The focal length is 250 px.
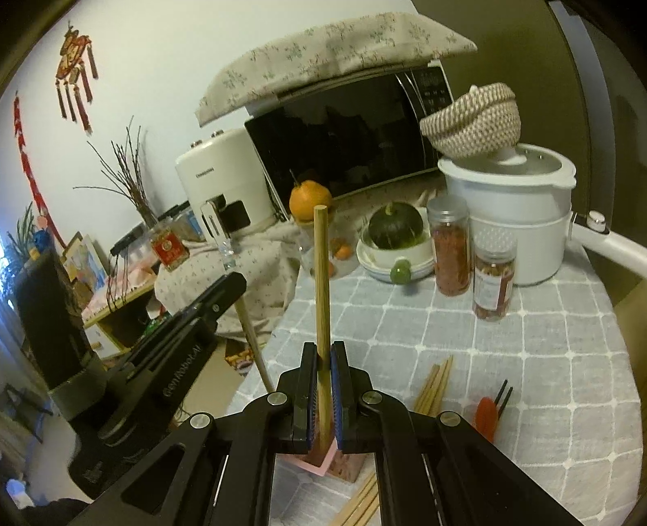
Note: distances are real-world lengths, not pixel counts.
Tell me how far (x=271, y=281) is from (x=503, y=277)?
526 mm

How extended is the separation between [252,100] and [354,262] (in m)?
0.39

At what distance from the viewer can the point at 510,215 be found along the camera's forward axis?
24.8 cm

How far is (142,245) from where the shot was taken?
35.80 inches

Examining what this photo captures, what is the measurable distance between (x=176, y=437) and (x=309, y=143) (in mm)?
518

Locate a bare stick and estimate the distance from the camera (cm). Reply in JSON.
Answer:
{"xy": [321, 284], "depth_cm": 11.3}

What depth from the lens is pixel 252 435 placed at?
0.05m

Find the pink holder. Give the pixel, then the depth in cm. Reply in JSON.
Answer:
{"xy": [325, 463], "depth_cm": 13.9}

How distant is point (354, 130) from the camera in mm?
461

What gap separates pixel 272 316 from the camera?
2.265 ft

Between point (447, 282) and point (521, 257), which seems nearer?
point (521, 257)

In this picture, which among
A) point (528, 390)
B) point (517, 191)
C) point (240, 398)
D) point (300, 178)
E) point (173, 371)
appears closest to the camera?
point (173, 371)

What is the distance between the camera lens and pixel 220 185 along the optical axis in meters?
0.56

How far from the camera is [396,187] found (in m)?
0.55

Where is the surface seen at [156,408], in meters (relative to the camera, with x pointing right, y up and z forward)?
(-0.069, -0.057, 0.073)

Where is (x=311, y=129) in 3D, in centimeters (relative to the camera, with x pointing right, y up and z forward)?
(-2.5, 27.2, 45.8)

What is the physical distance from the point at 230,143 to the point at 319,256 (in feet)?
1.85

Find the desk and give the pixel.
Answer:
[547,365]

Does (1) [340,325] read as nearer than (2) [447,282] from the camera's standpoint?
No

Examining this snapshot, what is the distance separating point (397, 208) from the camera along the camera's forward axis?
16.26 inches
